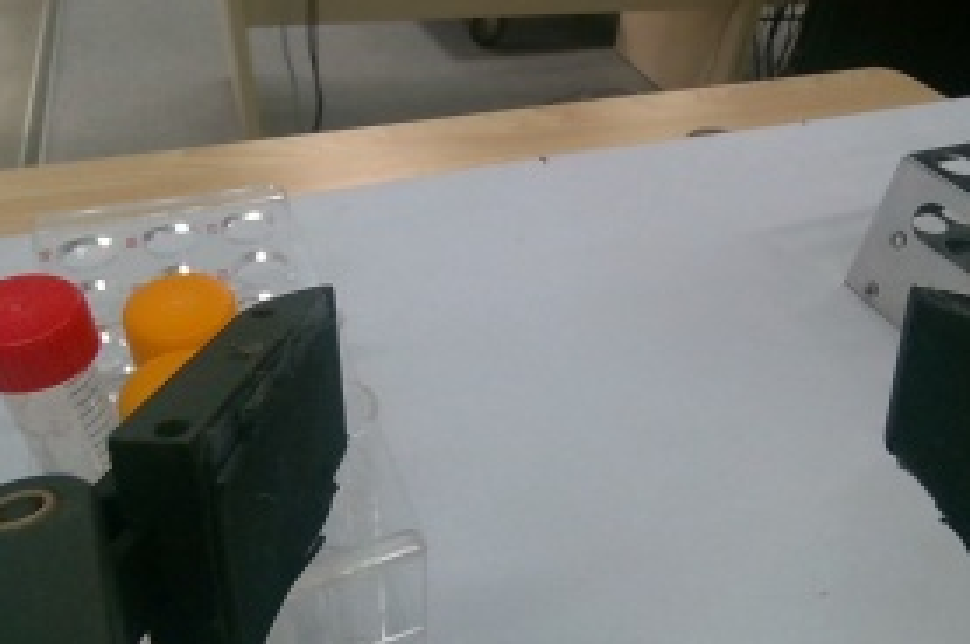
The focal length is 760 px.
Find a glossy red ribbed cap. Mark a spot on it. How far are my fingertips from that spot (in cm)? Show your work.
Where the fingertips would meet: pixel (607, 365), depth ≈ 11.2 cm
Glossy red ribbed cap: pixel (26, 337), depth ≈ 12.8 cm
Forward = object depth − fingertip depth = 12.8 − 11.2 = 1.6 cm
Right of the fingertips ≈ -9.7 cm
Down from the fingertips ≈ -0.4 cm
Total distance = √(forward² + right² + down²) = √(1.6² + (-9.7)² + (-0.4)²) = 9.8 cm
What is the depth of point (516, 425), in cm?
28.9
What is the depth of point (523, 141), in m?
0.50
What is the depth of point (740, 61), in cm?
184.5
